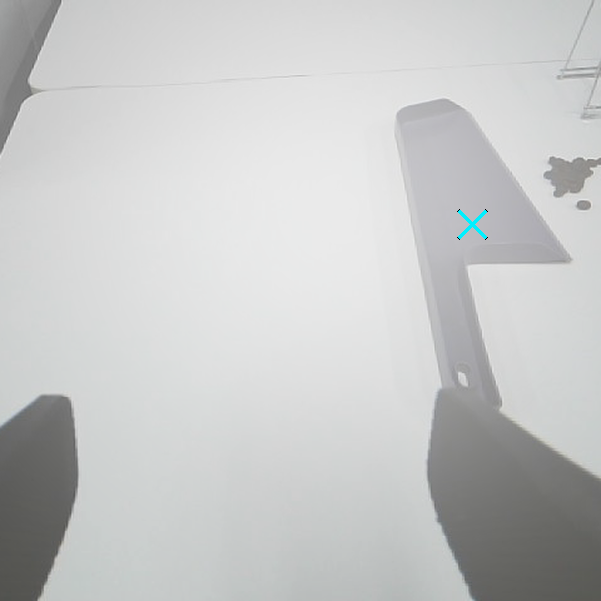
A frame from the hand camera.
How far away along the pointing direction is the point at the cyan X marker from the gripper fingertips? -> 38.2 cm
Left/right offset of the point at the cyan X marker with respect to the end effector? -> 18.7 cm right
